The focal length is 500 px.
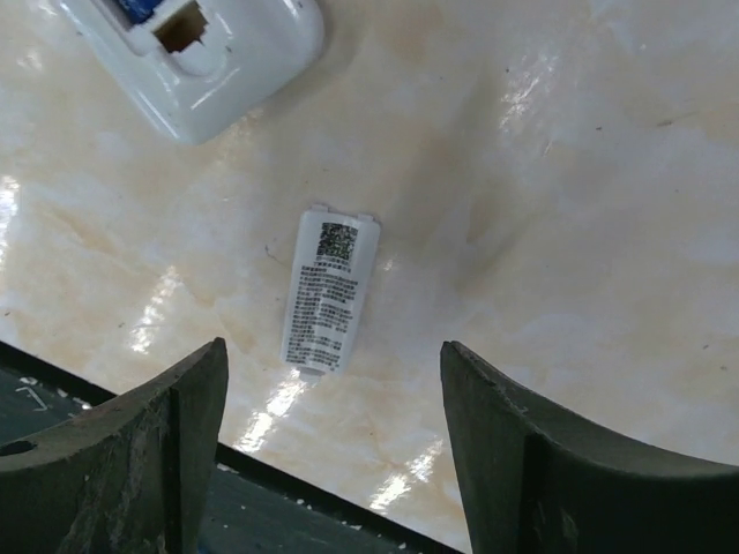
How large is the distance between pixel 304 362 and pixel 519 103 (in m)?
0.107

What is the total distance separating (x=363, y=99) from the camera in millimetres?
130

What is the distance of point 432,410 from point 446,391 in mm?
51

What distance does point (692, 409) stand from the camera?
18.2cm

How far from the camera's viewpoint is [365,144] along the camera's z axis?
0.447 ft

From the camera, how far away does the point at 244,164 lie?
14.0cm

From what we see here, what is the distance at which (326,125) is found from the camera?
134 millimetres

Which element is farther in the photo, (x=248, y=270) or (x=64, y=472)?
(x=248, y=270)

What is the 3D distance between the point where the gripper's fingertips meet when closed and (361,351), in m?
0.028

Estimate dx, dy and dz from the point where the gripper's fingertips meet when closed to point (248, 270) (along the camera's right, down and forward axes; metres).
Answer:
(-0.028, -0.024, 0.011)

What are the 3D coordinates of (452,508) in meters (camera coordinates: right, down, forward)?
(0.036, 0.102, 0.220)

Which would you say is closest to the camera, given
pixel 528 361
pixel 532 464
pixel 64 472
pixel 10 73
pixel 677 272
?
pixel 64 472

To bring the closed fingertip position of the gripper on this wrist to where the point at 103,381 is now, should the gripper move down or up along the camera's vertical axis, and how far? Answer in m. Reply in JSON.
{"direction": "down", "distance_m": 0.019}

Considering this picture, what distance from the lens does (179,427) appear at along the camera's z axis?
0.101 m

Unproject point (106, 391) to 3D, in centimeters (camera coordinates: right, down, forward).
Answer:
(-10.4, 4.6, 19.2)

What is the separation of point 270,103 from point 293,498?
16.9 cm

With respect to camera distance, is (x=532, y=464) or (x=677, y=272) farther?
(x=677, y=272)

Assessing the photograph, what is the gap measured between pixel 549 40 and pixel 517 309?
0.259 ft

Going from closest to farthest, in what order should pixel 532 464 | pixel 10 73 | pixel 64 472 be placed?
pixel 64 472, pixel 532 464, pixel 10 73

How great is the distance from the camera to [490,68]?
0.409 ft

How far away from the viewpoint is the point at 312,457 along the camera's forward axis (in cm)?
20.6

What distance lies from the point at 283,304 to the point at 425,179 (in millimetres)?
62

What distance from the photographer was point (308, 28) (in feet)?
0.353

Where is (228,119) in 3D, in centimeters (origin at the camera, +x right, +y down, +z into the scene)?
(-3.3, -3.7, 11.7)

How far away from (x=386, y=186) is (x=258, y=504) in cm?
16.1

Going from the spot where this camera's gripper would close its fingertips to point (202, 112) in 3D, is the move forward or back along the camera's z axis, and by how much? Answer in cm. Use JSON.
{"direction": "back", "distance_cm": 3.5}

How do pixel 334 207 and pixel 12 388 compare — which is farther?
pixel 12 388
